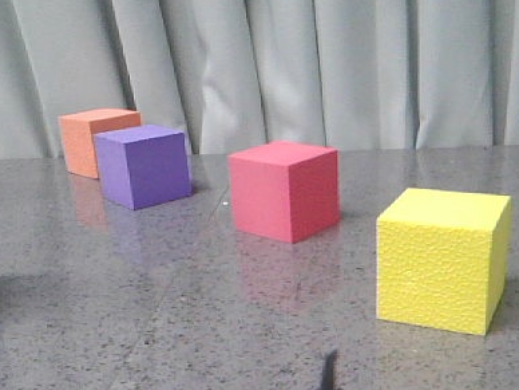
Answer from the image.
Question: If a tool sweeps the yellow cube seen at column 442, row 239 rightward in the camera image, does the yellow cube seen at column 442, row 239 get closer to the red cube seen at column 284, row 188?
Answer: No.

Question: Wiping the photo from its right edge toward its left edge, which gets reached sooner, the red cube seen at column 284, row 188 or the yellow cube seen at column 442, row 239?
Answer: The yellow cube.

